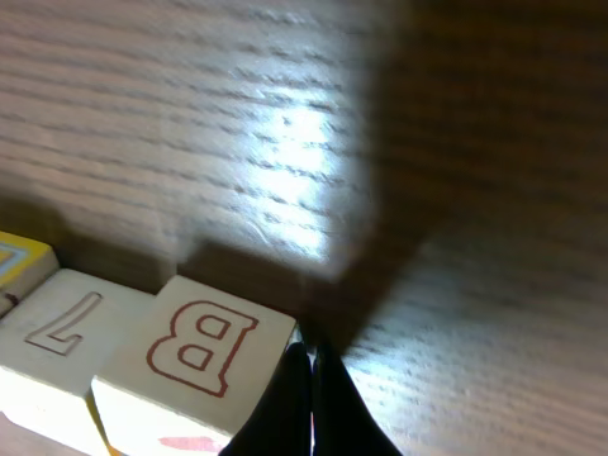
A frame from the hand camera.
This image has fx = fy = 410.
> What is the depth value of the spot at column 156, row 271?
About 97 millimeters.
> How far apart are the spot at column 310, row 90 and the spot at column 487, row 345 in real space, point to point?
About 57 millimeters.
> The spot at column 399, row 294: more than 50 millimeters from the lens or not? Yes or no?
Yes.
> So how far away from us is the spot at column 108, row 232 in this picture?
About 94 millimeters.
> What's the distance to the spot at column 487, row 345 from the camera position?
About 78 millimeters.
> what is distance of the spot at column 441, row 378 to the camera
About 87 millimeters.
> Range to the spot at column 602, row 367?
About 73 millimeters.
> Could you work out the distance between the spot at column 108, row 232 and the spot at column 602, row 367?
About 103 millimeters.
